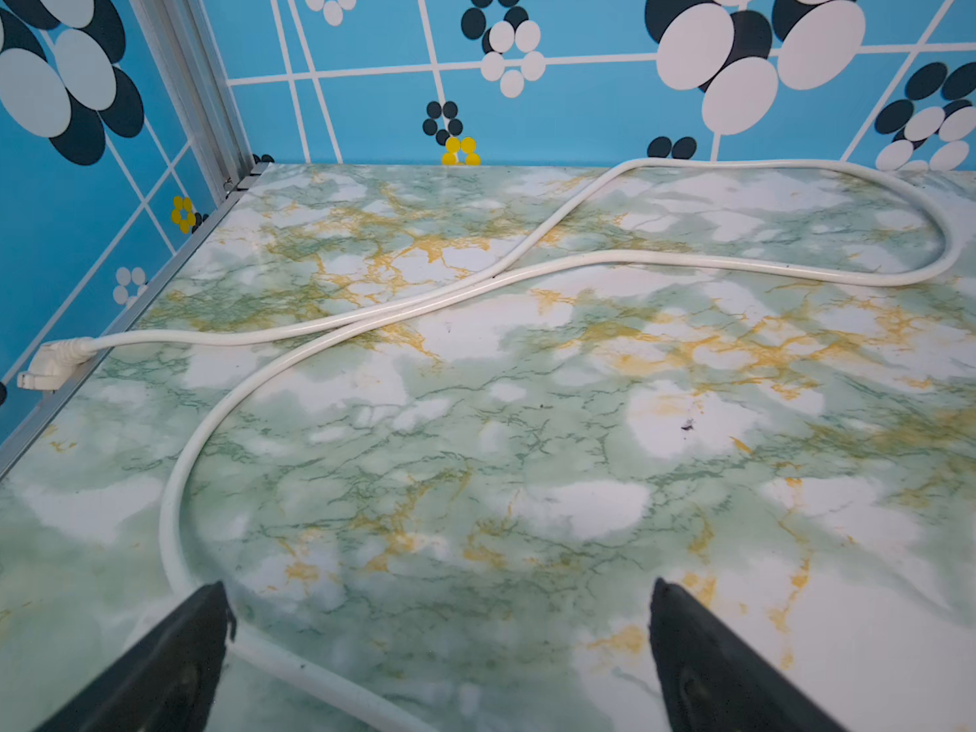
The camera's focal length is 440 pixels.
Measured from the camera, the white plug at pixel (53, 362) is 277 millimetres away.
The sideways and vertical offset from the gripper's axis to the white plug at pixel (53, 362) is 238 millimetres to the left and 38 millimetres down.
